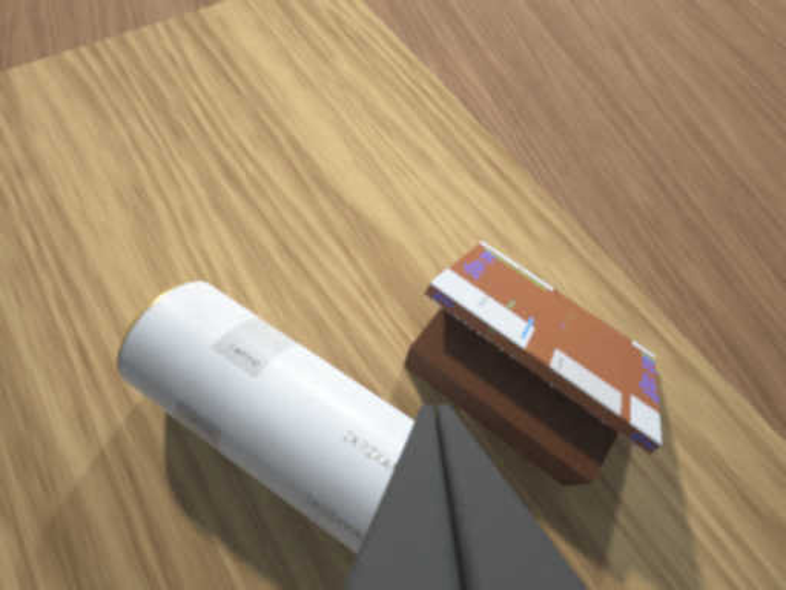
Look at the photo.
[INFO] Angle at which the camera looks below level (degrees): 65
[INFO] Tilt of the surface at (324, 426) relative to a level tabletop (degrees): 4
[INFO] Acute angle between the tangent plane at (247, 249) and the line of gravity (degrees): 90
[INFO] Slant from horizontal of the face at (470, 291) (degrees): 35
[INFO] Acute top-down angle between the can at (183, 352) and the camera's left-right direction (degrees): 33
